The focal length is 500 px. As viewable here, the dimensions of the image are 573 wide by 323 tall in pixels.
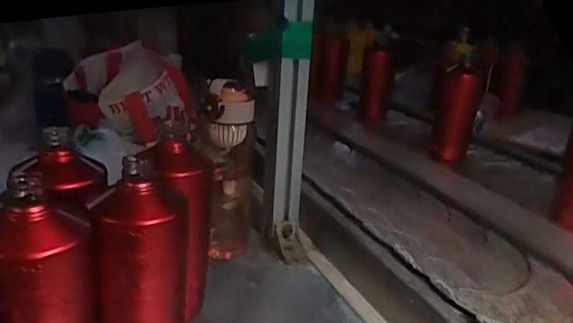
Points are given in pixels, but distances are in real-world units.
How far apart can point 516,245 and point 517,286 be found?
0.410ft

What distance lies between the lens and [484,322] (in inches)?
22.17

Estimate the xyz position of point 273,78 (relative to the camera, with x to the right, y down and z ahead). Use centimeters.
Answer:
(-1.9, -12.2, 73.6)

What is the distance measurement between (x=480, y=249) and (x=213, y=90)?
0.456 meters

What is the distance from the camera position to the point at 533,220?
0.826 m

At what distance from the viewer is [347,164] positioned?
113.8 centimetres

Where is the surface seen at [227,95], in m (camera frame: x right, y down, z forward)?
(-0.084, -0.094, 0.709)

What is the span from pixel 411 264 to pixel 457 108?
59.2 cm

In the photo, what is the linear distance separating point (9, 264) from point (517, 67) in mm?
1688

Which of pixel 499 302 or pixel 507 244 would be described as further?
pixel 507 244

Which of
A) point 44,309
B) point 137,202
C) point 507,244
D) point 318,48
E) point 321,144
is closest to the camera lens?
point 44,309

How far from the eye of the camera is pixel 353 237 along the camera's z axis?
762mm

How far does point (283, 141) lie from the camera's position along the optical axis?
722mm

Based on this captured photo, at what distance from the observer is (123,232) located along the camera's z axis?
0.382 m

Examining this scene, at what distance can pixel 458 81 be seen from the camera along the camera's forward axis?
1.159 meters

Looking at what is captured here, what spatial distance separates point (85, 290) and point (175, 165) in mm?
173

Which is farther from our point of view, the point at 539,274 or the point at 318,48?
the point at 318,48

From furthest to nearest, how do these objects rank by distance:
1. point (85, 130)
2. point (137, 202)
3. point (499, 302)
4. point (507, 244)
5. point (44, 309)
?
point (85, 130) → point (507, 244) → point (499, 302) → point (137, 202) → point (44, 309)

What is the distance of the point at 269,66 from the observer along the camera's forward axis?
752mm

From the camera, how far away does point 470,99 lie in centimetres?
117.8

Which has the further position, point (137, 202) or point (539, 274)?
point (539, 274)

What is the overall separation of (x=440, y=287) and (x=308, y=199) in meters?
0.247

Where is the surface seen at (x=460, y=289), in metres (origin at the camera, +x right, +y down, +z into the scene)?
(0.220, 0.161, 0.633)
